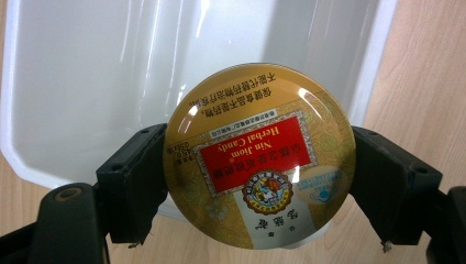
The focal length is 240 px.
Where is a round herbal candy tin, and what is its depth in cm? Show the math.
Position in the image: (259, 155)
Opposite edges: (164, 156), (354, 156)
Apparent span = 354 - 164 = 190 px
Actual span ≈ 6.6 cm
Depth = focal length · actual span / apparent span = 240 · 6.6 / 190 = 8.3 cm
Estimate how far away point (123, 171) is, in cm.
6.4
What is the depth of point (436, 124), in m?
0.220
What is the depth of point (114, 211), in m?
0.067
